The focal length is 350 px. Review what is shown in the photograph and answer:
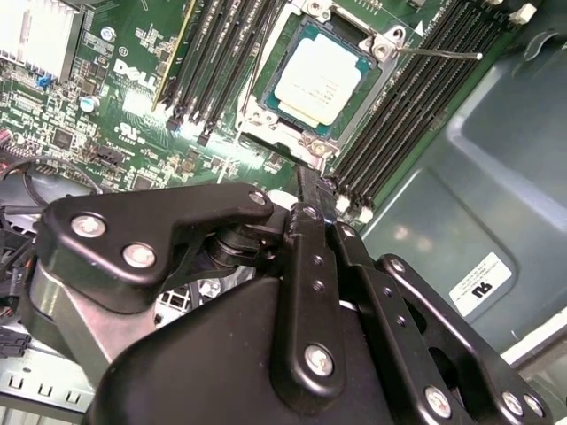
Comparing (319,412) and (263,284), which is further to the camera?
(263,284)

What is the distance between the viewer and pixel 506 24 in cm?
19.6

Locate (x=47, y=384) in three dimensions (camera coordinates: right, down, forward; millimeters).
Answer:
(-162, 120, 239)

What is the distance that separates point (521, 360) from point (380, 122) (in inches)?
6.12

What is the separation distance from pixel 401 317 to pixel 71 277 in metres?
0.074

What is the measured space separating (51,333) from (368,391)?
0.218 feet

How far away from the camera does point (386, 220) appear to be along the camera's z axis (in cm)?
25.6

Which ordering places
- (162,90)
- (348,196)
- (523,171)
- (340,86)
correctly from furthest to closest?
(348,196), (340,86), (162,90), (523,171)

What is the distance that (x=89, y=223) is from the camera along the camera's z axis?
6.9 centimetres

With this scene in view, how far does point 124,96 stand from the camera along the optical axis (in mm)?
221

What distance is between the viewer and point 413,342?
8.0 cm

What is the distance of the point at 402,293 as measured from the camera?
0.110 meters

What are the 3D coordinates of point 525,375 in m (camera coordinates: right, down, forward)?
(0.092, 0.062, 0.131)

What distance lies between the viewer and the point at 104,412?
0.156ft

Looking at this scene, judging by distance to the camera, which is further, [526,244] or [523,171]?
[523,171]

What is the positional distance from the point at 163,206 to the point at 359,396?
60 mm

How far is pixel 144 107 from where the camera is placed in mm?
225

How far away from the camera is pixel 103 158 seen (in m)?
0.242

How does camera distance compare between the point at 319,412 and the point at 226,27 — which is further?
the point at 226,27

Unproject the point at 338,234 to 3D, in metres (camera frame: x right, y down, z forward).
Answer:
(0.020, 0.008, 0.125)

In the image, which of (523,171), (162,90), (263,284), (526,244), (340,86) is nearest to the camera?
(263,284)

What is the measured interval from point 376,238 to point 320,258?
17.4cm

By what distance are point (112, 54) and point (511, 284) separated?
0.797ft
